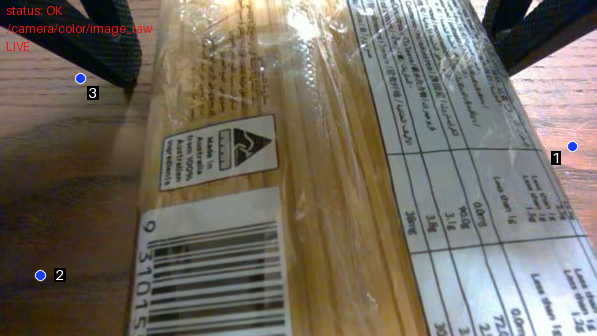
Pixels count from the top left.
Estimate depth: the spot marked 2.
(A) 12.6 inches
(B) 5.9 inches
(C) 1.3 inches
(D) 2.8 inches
D

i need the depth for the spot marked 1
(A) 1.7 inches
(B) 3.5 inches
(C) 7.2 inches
B

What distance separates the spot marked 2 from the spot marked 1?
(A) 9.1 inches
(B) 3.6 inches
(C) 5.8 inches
C

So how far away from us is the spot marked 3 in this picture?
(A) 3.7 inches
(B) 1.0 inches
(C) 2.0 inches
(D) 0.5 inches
A

